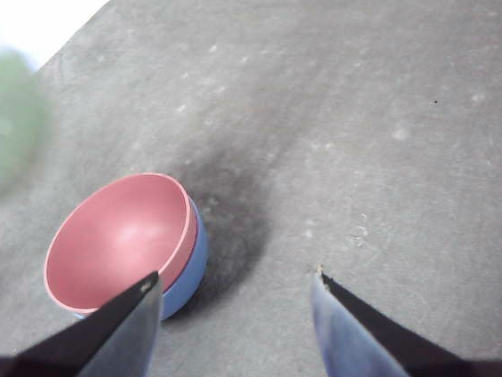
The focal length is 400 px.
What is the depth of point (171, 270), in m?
0.326
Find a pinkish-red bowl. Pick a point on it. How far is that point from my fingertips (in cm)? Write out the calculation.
Where the fingertips would meet: pixel (236, 281), depth ≈ 13.4 cm
Pinkish-red bowl: pixel (119, 242), depth ≈ 43.9 cm
Forward = object depth - fingertip depth = 43.9 - 13.4 = 30.5 cm
Right of the fingertips ≈ -12.9 cm
Down from the fingertips ≈ 1.6 cm
Total distance = sqrt(forward^2 + right^2 + down^2) = sqrt(30.5^2 + (-12.9)^2 + 1.6^2) = 33.2 cm
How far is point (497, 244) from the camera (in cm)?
33.6
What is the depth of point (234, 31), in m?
0.681
